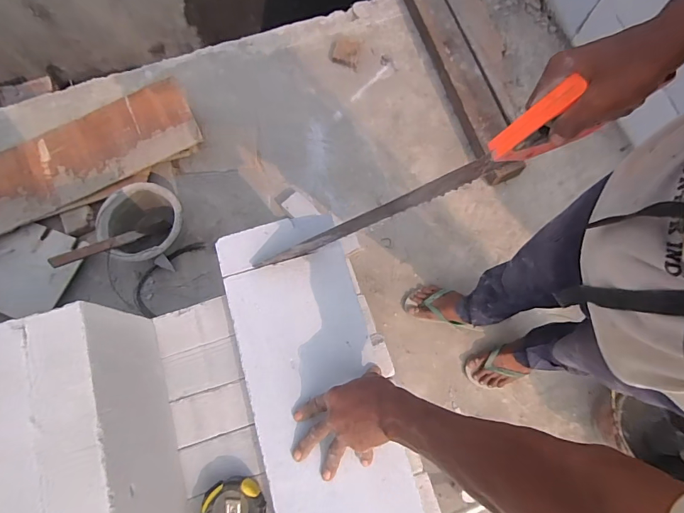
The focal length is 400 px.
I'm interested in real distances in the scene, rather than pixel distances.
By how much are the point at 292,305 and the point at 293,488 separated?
0.262 metres

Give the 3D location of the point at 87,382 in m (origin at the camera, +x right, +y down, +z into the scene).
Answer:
(-0.312, 0.155, 0.496)

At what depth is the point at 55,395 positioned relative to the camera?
0.499 metres

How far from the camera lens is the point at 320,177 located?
1.451 meters

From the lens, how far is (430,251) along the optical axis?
54.61 inches

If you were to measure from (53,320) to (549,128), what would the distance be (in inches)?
24.90

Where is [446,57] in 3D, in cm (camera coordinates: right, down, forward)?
(39.1, -74.8, 151.8)

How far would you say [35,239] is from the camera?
141.5 centimetres

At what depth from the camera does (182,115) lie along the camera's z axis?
1415 millimetres

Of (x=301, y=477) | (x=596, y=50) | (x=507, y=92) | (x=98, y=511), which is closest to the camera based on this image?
(x=596, y=50)

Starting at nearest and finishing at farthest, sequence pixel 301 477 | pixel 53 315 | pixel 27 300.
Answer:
pixel 53 315 → pixel 301 477 → pixel 27 300

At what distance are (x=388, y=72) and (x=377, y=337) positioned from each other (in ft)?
4.056

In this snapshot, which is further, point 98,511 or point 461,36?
point 461,36

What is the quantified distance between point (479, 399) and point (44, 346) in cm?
112.4

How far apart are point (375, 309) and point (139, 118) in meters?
1.070

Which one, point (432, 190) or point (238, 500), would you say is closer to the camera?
point (432, 190)

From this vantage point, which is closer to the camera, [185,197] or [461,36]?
[185,197]

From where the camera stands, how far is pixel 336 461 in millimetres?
559

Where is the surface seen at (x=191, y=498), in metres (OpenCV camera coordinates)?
(-0.241, 0.387, 0.647)

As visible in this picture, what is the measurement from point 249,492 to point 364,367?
0.255 meters

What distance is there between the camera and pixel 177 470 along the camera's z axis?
659 millimetres

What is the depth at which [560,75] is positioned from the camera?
0.380 metres

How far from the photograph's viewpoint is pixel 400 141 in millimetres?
1490
